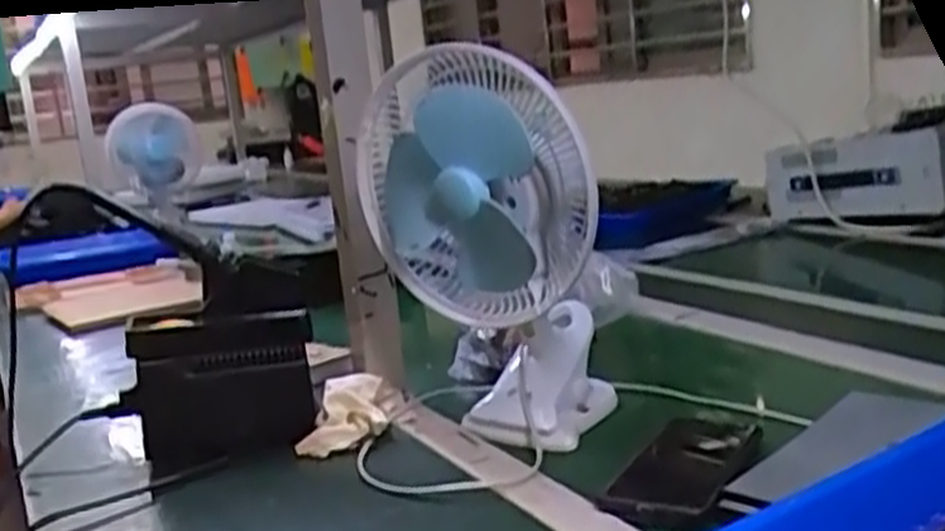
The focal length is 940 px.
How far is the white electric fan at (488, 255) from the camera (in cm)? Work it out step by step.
Edge pixels: (429, 45), (567, 452)
Actual size: about 33.6 cm
Size in pixels = sqrt((567 - 429)^2 + (452 - 45)^2) = 430 px
Depth = focal length * actual size / size in pixels = 940 * 33.6 / 430 = 73.5 cm
